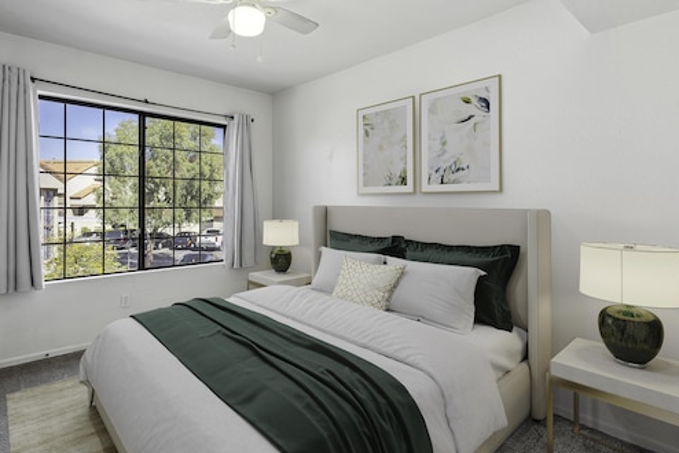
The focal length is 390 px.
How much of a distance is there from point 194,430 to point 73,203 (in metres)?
2.90

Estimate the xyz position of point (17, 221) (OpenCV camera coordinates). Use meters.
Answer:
(-2.54, -0.04, 2.82)

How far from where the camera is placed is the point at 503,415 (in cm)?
202

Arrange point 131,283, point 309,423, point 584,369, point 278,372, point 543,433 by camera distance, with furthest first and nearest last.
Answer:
1. point 131,283
2. point 543,433
3. point 584,369
4. point 278,372
5. point 309,423

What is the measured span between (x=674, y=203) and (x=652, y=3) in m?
1.05

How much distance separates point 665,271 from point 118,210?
398 cm

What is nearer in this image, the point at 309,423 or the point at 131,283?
the point at 309,423

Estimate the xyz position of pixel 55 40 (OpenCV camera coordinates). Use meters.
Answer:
(-2.37, -1.56, 2.94)

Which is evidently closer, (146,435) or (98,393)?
(146,435)

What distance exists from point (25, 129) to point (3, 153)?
24 cm

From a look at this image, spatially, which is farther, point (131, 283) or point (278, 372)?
point (131, 283)

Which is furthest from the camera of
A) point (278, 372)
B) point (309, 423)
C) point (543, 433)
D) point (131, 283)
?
point (131, 283)

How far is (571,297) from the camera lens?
2.60 metres

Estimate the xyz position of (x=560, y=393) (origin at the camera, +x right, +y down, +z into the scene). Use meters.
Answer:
(1.38, 1.05, 2.67)

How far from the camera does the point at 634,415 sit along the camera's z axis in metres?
2.39

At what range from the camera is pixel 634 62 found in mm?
2304

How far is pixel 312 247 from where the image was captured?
396 centimetres

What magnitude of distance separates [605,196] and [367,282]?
1510 millimetres

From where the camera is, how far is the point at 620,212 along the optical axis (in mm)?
2392

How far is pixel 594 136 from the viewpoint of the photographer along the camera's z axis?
8.08ft

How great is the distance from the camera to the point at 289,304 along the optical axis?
2669 millimetres

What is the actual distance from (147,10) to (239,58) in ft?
3.34

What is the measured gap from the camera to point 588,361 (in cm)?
209
